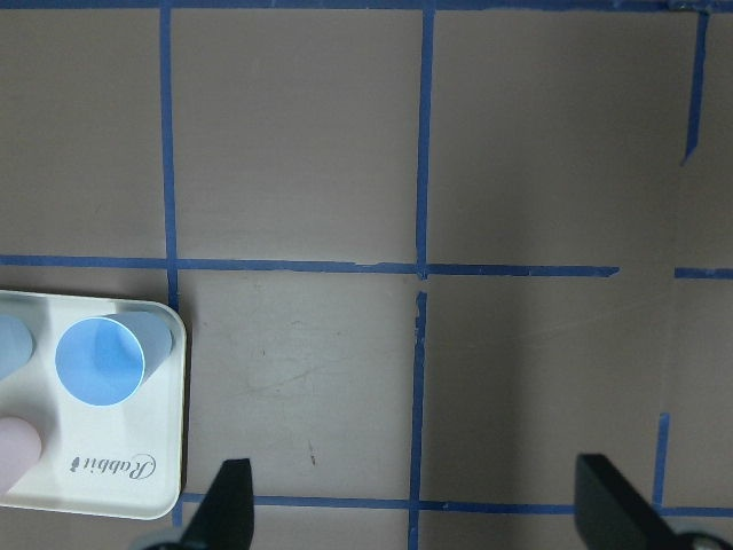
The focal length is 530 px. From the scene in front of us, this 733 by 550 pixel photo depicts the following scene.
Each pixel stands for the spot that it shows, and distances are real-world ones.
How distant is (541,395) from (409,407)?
5.08 inches

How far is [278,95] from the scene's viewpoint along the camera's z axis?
491 millimetres

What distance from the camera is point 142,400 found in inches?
20.83

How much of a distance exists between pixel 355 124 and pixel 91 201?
0.263 meters

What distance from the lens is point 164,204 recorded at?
50.6cm

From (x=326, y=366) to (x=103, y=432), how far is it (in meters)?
0.236

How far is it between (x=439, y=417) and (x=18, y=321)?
0.422m

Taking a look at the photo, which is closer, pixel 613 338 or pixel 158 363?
pixel 158 363

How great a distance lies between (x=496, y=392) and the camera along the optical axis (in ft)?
1.705

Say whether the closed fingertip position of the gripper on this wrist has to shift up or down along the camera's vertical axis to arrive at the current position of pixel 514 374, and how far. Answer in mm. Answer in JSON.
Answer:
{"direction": "down", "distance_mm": 37}

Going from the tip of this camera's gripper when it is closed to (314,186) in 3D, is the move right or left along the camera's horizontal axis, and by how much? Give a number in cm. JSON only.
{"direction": "left", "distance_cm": 6.5}

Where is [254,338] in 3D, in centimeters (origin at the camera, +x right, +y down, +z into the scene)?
(-11.2, 6.0, 52.0)

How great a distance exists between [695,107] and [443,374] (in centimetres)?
33.8

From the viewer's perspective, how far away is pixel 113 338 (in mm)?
508

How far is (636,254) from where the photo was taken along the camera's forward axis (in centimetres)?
50.0

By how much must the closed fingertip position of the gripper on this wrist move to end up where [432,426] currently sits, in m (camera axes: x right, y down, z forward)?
(0.050, 0.091, 0.365)

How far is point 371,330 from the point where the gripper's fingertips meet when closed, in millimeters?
356

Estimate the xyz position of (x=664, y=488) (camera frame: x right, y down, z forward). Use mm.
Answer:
(294, 211, 527)

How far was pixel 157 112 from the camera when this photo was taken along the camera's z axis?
1.627 feet

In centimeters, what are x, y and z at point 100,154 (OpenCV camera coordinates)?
(-25.5, -11.6, 50.2)

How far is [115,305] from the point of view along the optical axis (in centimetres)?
51.7

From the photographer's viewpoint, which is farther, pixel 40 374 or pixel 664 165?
pixel 40 374

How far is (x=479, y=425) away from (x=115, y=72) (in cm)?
48.3

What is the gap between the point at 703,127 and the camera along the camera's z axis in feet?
1.590

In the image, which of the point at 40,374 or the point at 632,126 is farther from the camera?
the point at 40,374
